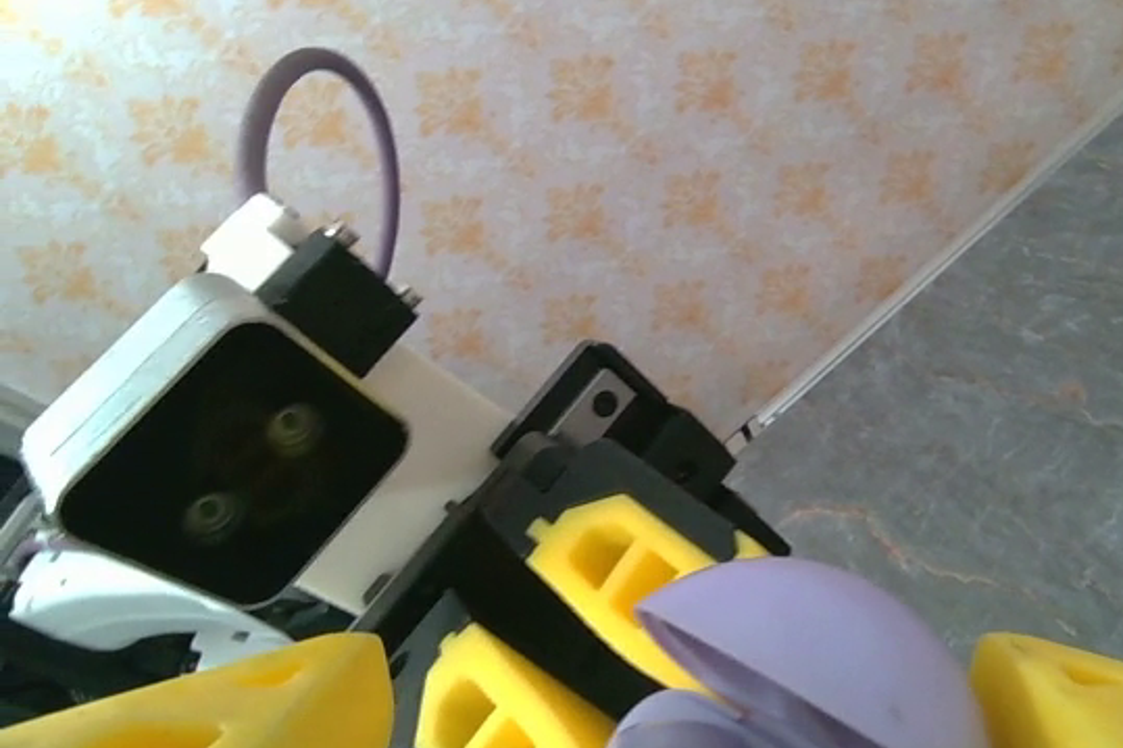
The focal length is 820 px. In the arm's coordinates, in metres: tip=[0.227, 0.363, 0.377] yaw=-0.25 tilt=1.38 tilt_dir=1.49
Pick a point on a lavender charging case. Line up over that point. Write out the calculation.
Lavender charging case: at (834, 674)
Going straight down, the gripper lands at: (690, 677)
Error right in the picture ≈ 0.019 m
Error up in the picture ≈ -0.006 m
Picture right, in the arm's axes = (cos(yaw), sin(yaw)) = (cos(-0.25), sin(-0.25)) = (0.969, -0.247)
Picture up, in the arm's axes = (-sin(yaw), cos(yaw)) = (0.247, 0.969)
Move = error right * picture right + error up * picture up = 0.019 * (0.969, -0.247) + (-0.006) * (0.247, 0.969) = (0.017, -0.011) m
New position = tip + move = (0.227, 0.363) + (0.017, -0.011) = (0.244, 0.352) m
Distance to move = sqrt(0.017^2 + (-0.011)^2) = 0.02025 m
Lined up to begin with (within 0.02 m)? 0.02025 >= 0.02, so no
